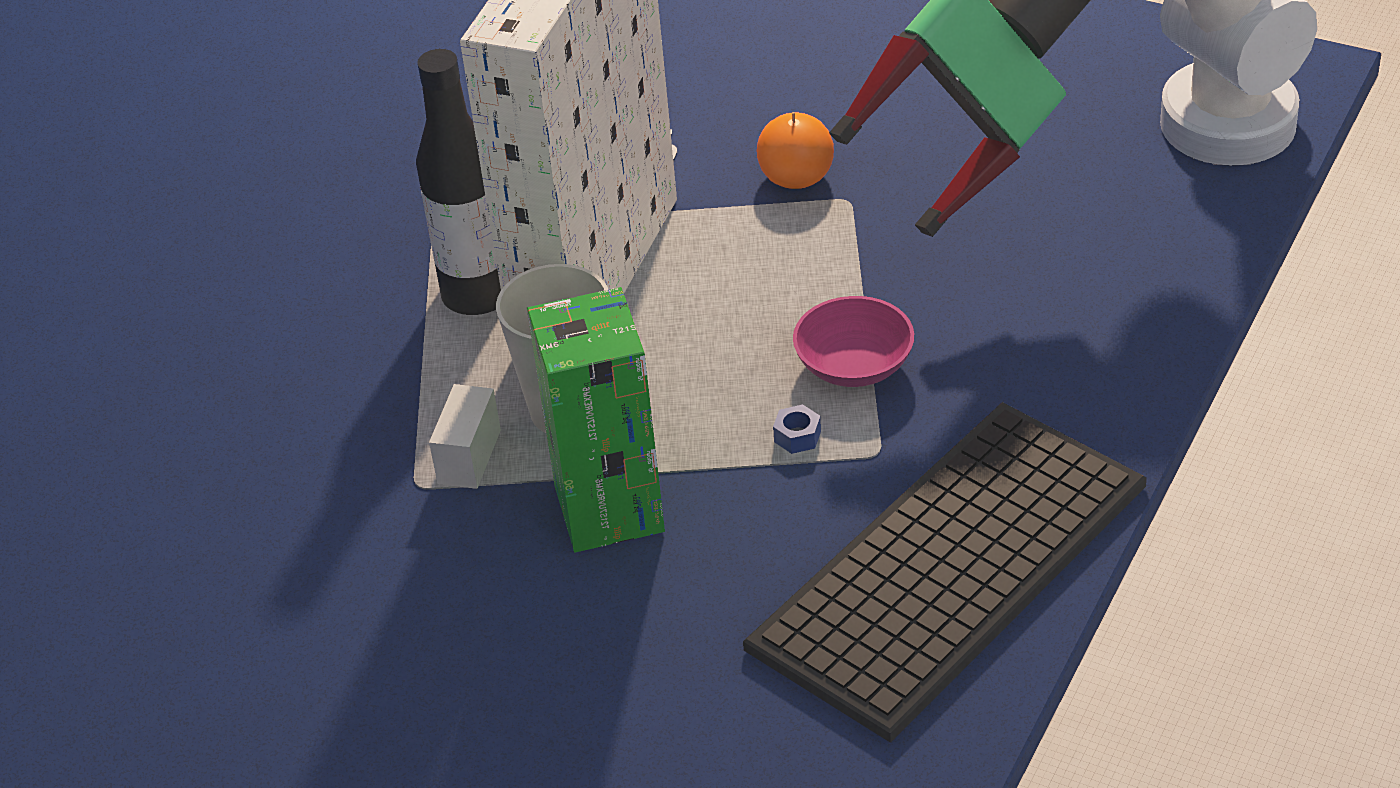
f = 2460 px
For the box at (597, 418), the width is seven centimetres.
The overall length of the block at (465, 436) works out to eight centimetres.
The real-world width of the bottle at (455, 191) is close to five centimetres.
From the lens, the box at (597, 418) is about one hundred seventy centimetres away.
